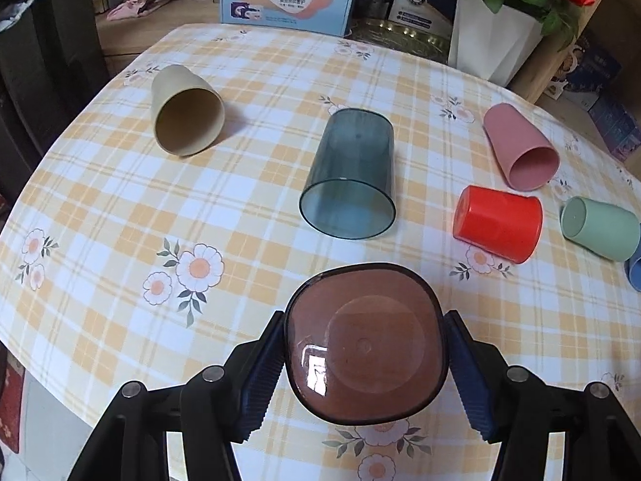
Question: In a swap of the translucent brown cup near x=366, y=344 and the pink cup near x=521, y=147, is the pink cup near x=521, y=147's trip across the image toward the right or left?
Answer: Left

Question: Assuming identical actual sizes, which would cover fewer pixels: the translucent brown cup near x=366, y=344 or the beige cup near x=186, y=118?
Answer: The beige cup

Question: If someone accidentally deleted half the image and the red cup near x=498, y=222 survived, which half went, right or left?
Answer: Left

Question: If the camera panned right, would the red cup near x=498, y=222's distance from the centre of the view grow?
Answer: No

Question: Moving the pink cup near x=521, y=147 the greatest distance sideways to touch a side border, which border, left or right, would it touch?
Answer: Left

